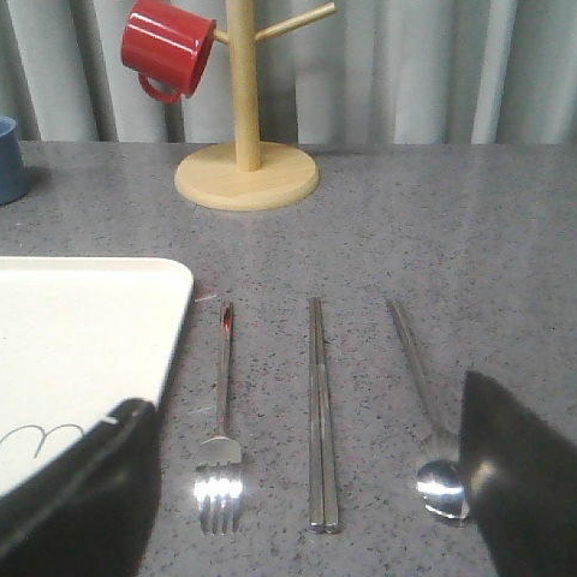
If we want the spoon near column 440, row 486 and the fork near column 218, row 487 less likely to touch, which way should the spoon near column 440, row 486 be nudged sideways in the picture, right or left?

right

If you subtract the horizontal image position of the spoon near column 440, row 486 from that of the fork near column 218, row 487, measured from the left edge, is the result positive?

no

